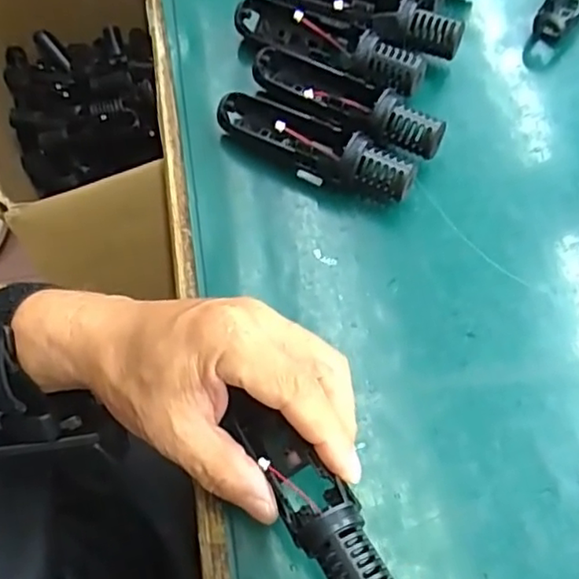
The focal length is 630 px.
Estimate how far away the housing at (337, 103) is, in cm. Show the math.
Opposite edges: (253, 60), (441, 141)
Real span: about 12.2 cm
Apparent span = sqrt((441 - 253)^2 + (141 - 60)^2) = 205 px
Depth = focal length * real span / apparent span = 630 * 12.2 / 205 = 37.5 cm
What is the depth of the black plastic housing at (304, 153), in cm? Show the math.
Opposite edges: (217, 113), (411, 185)
Real span: about 12.1 cm
Apparent span = sqrt((411 - 217)^2 + (185 - 113)^2) = 207 px
Depth = focal length * real span / apparent span = 630 * 12.1 / 207 = 36.8 cm
